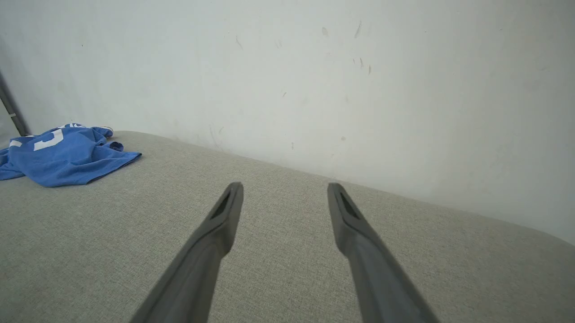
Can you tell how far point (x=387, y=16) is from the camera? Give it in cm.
approx. 38.2 centimeters
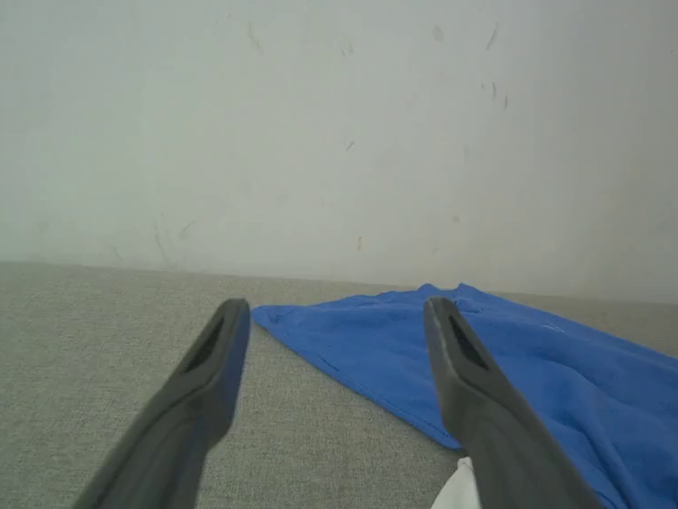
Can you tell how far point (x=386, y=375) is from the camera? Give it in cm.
approx. 30.2 centimeters
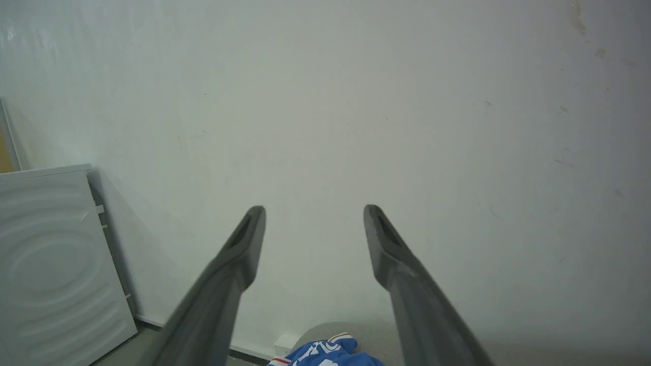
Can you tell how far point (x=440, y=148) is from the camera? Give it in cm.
approx. 54.0 centimeters
